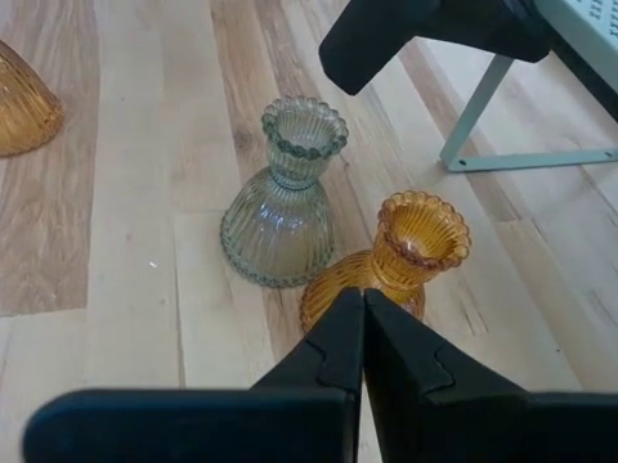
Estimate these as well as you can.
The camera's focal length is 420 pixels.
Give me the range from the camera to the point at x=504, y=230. about 29.4 centimeters
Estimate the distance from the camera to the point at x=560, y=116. about 40.1 centimeters
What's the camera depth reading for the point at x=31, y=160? about 25.0 centimeters
